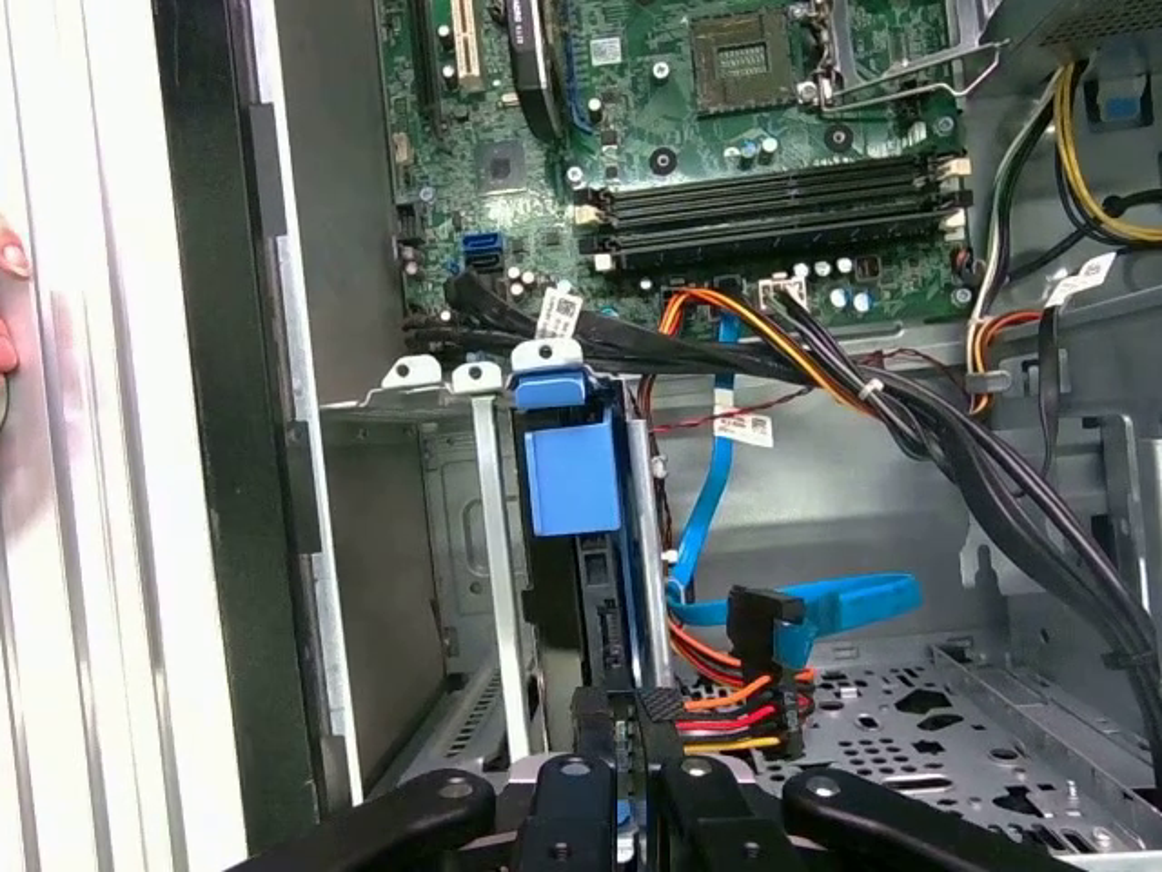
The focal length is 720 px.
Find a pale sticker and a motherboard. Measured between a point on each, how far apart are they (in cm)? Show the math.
Pale sticker: at (558, 307), depth ≈ 24.6 cm
Motherboard: at (620, 153), depth ≈ 31.7 cm
Offset across the image ≈ 8.6 cm
Depth offset = 31.7 − 24.6 = 7.1 cm
Distance = √(offset across the image² + depth offset²) = √(8.6² + 7.1²) = 11.2 cm
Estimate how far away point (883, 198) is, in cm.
30.3
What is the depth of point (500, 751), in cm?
23.4
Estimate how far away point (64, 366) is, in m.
0.366
